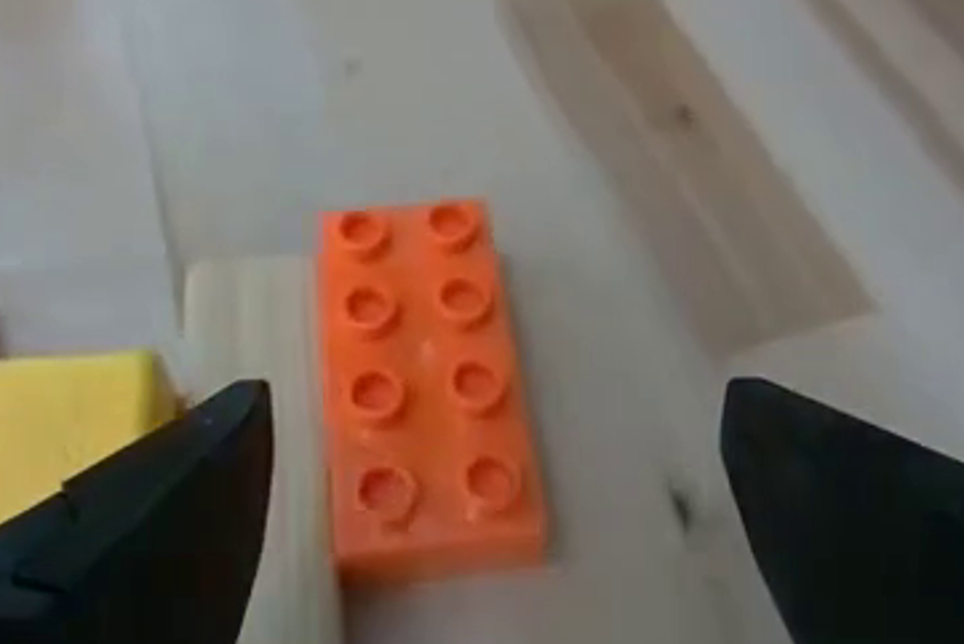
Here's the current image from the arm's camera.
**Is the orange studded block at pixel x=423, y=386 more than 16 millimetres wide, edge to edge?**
Yep

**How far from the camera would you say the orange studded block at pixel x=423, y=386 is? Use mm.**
140

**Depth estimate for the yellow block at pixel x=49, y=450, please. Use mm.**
124

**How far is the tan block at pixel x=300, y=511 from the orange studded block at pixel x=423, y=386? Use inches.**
1.3

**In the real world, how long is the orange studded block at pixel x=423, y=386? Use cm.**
6.4

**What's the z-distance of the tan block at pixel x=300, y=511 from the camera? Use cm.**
14.8

